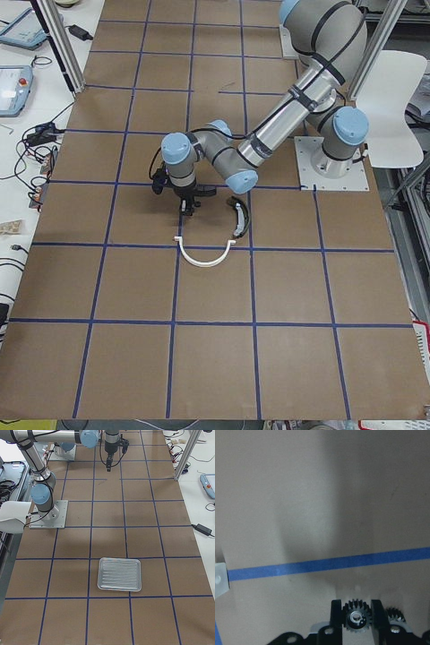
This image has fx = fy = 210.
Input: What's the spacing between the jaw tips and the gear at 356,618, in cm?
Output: 1.2 cm
